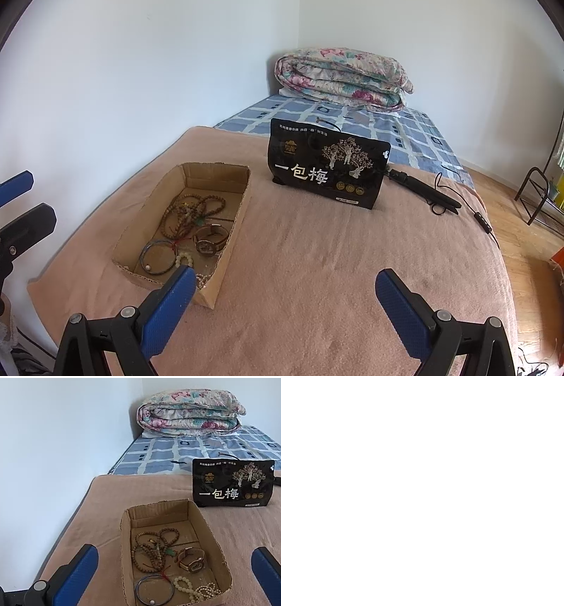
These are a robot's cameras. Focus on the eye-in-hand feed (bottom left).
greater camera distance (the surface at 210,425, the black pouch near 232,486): The surface at 210,425
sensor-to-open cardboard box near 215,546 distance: 0.319m
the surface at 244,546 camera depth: 0.361m
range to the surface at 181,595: 0.292m
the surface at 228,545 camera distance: 0.377m
